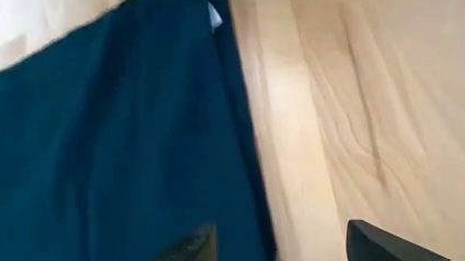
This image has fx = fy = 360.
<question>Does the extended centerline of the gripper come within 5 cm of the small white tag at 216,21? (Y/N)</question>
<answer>N.</answer>
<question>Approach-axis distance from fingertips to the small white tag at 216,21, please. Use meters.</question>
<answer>About 0.167 m.</answer>
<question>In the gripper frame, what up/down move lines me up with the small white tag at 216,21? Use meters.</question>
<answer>0.075 m up.</answer>
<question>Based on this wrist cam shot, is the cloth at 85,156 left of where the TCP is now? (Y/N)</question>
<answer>Y.</answer>
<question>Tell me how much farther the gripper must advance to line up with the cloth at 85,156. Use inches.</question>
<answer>About 5.8 in.</answer>
